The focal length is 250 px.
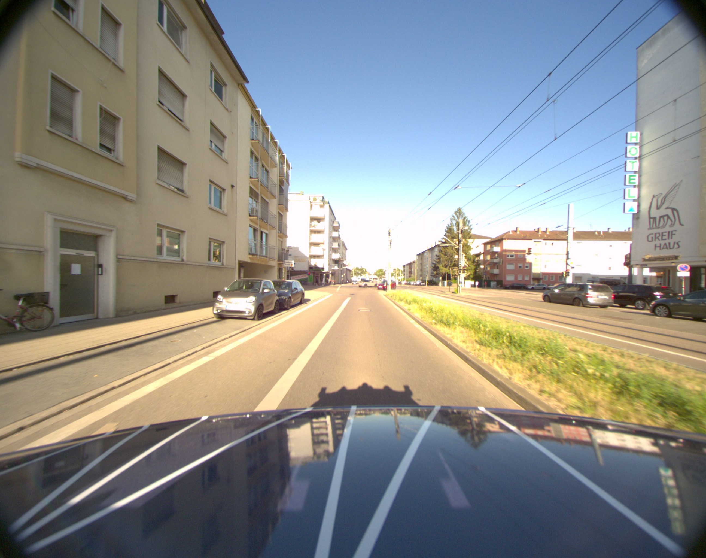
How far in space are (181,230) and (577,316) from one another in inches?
696

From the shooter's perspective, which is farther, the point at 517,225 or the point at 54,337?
the point at 517,225

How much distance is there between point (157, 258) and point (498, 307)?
53.1 ft

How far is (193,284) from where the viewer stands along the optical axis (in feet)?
39.4

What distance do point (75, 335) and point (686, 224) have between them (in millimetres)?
37888

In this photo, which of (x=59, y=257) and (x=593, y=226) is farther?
(x=593, y=226)

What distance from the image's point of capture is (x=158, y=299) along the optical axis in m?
10.00

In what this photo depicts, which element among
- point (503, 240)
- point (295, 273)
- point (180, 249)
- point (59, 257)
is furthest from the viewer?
point (503, 240)

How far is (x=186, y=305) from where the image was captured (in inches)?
457

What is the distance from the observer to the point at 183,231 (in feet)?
37.2

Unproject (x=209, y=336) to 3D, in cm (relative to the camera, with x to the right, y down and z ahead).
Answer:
(-417, 157, 715)

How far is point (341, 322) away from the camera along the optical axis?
9.45 metres

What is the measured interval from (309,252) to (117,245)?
149 ft

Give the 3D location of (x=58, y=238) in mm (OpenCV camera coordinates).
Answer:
(-8108, -1184, 6783)

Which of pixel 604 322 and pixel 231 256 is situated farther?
pixel 231 256

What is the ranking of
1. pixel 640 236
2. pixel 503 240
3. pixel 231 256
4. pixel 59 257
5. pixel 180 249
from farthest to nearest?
pixel 503 240
pixel 640 236
pixel 231 256
pixel 180 249
pixel 59 257

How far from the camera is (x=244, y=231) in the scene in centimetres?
1702

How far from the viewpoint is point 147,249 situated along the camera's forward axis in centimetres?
945

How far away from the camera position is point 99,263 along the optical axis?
784cm

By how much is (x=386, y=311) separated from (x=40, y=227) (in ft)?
36.0

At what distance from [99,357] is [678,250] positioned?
36645 mm

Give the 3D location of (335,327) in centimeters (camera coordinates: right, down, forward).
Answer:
(-64, 159, 864)

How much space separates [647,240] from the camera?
23252 mm
